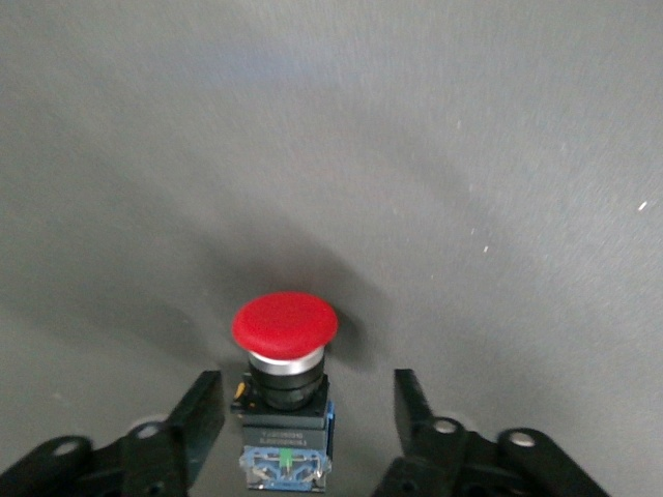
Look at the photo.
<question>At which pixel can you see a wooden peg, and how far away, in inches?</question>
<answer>Not visible.</answer>
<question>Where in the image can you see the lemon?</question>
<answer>Not in frame.</answer>
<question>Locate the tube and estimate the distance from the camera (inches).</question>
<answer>Tube not visible.</answer>
